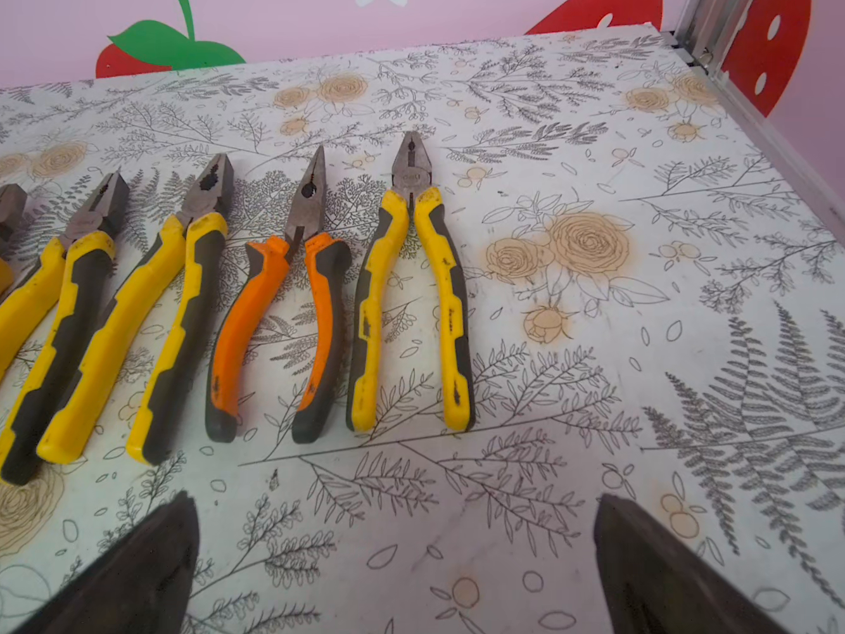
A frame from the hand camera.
The planar move that aligns the end effector with the pliers near [270, 253] is 6.2 centimeters left and 0.7 centimeters up.
Ignoring sideways offset, the pliers near [270, 253] are ahead of the fingertips along the tool axis by 13.5 centimeters.
